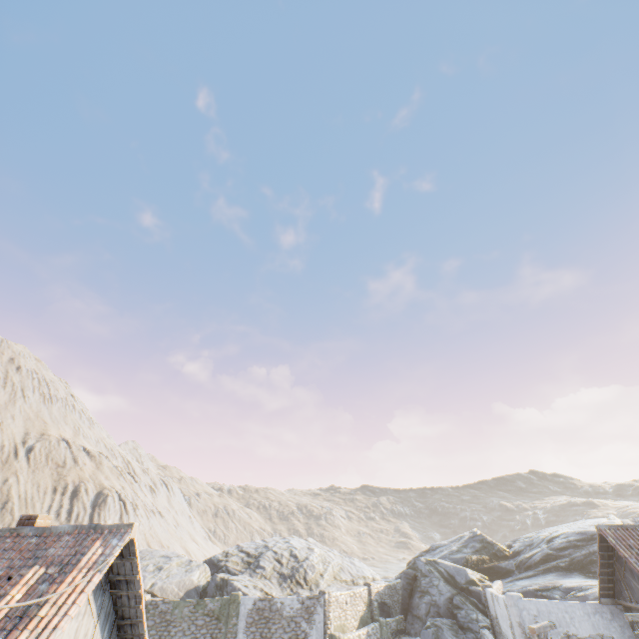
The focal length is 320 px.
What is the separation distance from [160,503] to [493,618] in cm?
7308

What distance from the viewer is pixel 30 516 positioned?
27.8ft

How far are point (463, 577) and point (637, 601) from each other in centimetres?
1404

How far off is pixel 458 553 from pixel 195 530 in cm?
7027

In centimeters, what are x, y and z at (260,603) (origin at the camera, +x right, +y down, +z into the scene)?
(-394, 1882, 2117)

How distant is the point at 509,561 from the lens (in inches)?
1148

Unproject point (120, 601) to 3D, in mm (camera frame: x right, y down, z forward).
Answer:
(-5163, 7311, 8281)

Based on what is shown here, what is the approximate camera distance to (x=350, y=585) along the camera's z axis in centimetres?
3036

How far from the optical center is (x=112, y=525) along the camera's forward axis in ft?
26.1

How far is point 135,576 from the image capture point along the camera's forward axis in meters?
8.12

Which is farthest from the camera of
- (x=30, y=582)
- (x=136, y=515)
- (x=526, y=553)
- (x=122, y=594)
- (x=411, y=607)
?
(x=136, y=515)

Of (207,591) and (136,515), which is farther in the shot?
(136,515)

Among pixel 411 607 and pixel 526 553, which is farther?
pixel 526 553

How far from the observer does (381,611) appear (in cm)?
2547

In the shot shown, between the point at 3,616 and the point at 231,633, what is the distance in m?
20.2

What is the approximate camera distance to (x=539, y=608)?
16672mm

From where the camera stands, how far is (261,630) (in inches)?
803

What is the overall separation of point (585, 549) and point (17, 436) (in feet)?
252

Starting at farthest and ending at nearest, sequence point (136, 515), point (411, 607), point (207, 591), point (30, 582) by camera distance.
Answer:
point (136, 515), point (411, 607), point (207, 591), point (30, 582)

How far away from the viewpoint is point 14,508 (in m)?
39.5

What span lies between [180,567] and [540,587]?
27521 millimetres

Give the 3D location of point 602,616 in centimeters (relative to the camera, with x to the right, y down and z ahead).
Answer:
(1399, 1468, 1579)

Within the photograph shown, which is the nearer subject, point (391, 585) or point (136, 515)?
point (391, 585)
